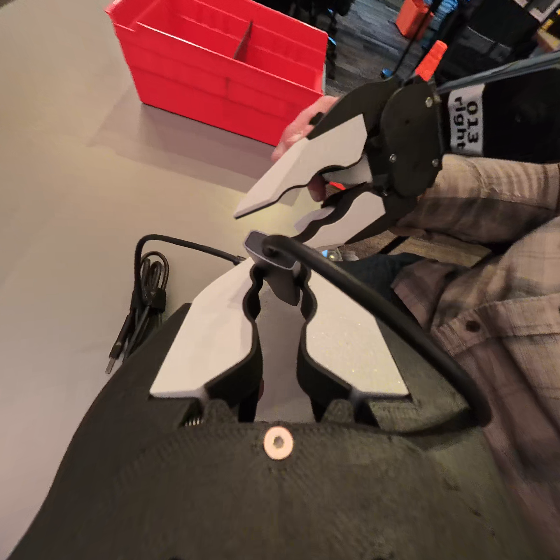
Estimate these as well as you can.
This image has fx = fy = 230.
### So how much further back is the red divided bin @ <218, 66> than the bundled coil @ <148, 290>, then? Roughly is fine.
Roughly 7 centimetres.

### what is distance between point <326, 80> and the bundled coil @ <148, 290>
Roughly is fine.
roughly 261 centimetres

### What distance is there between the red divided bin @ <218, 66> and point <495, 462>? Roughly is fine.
Around 54 centimetres, point to point.

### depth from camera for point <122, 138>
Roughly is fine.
Maybe 33 centimetres.

